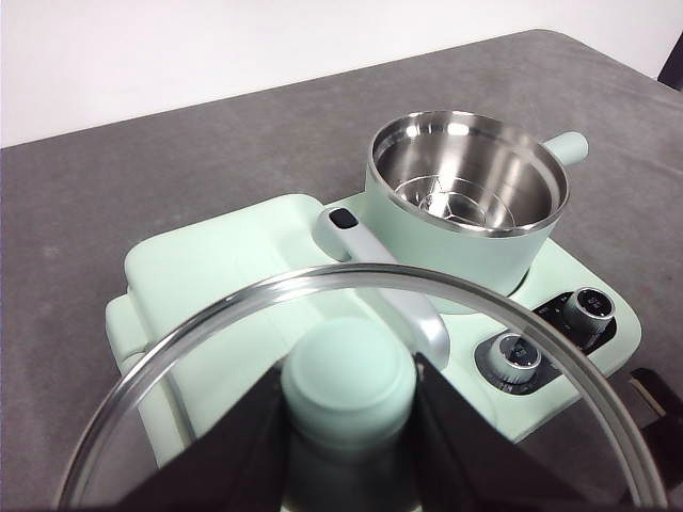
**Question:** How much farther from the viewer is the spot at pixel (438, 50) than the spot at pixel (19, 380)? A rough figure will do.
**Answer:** 49 cm

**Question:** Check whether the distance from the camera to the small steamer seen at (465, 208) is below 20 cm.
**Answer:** No

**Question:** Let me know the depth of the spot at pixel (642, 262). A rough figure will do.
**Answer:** 53 cm

